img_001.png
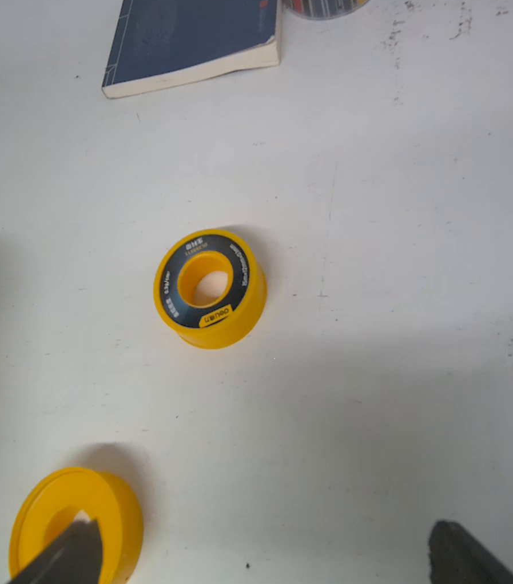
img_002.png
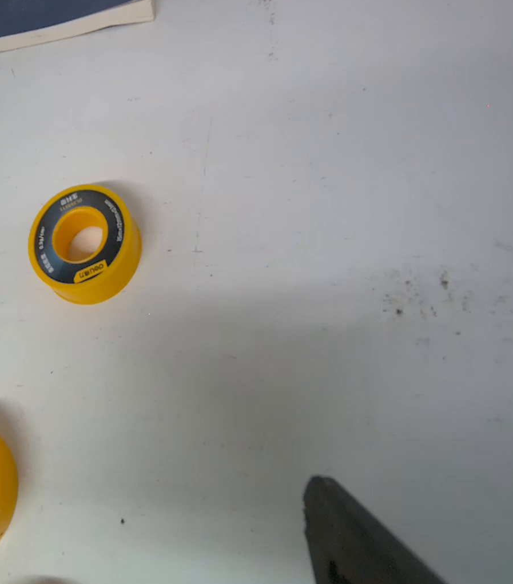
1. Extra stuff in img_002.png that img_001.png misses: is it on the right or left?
right
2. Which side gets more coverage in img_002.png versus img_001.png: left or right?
right
